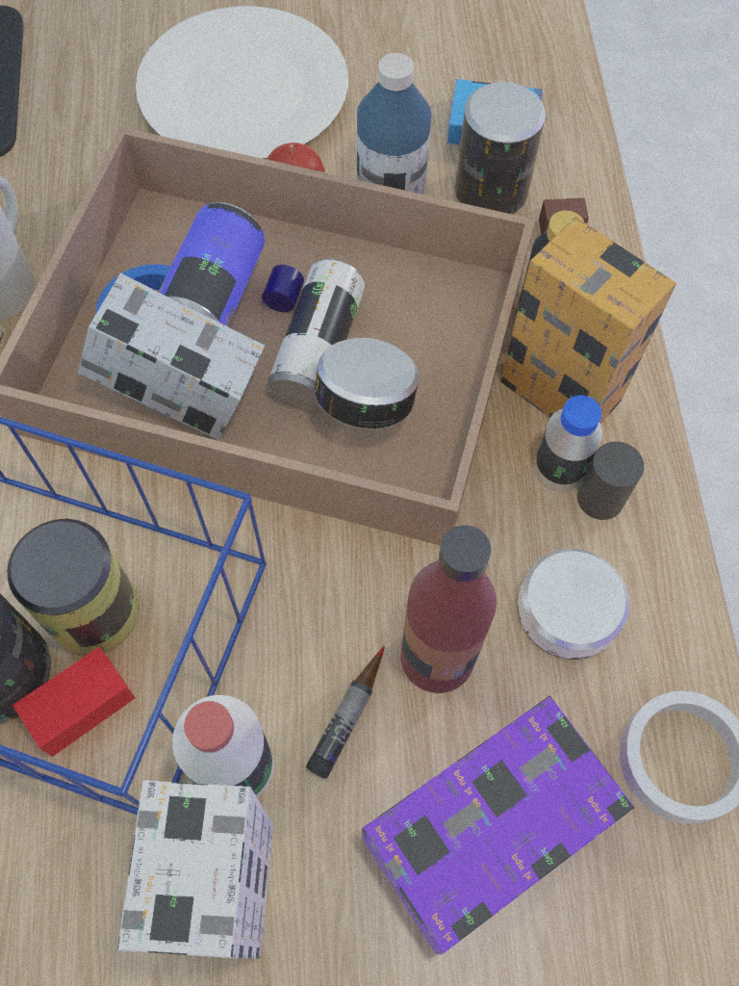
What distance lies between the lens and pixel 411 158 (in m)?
0.894

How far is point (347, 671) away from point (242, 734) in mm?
160

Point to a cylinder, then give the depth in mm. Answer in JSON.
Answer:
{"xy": [610, 480], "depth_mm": 791}

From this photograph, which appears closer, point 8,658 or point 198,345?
point 8,658

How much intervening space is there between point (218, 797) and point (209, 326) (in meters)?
0.404

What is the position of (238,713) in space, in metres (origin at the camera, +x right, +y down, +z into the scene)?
(-0.087, 0.146, 0.653)

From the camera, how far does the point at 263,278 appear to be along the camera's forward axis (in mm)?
949

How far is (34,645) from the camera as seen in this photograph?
2.440 feet

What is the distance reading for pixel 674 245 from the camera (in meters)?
1.856

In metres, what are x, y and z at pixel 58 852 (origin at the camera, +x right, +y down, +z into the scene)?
(-0.230, 0.265, 0.729)

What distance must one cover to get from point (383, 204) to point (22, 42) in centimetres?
48.1

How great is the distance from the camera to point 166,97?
103.9cm

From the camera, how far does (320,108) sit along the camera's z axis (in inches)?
40.62

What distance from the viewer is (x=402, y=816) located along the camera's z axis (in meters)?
0.684

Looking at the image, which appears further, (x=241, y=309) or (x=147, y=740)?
(x=241, y=309)

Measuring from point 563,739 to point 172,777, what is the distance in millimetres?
295

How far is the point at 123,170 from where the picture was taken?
94.8 centimetres

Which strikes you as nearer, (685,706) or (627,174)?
(685,706)
